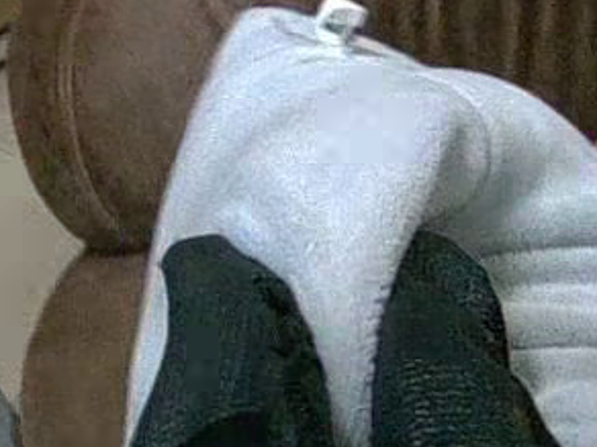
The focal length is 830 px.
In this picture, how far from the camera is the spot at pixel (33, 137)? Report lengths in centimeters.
70.9 cm.

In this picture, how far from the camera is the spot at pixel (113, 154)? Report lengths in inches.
I'd estimate 28.0 in.

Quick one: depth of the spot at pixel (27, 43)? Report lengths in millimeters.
Around 692 mm.

